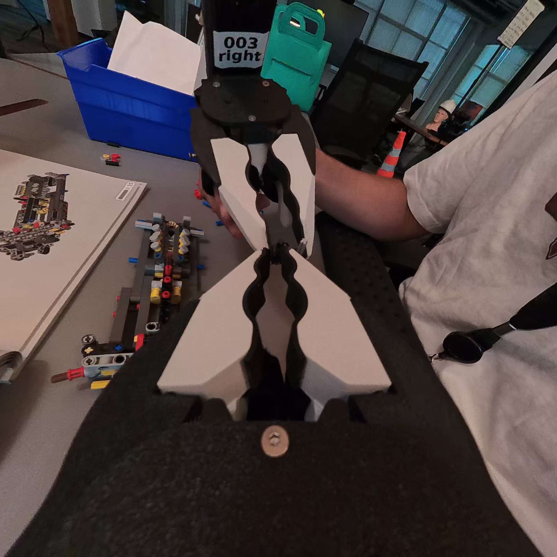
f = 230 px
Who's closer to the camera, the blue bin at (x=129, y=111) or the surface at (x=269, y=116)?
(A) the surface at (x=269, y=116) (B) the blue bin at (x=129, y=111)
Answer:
A
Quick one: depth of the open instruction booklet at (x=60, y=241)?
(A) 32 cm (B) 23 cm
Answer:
B
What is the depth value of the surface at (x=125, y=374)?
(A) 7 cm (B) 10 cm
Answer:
A
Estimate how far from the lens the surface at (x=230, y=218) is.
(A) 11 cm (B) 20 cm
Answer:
B
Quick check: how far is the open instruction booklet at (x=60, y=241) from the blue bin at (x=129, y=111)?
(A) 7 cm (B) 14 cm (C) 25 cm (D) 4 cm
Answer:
C
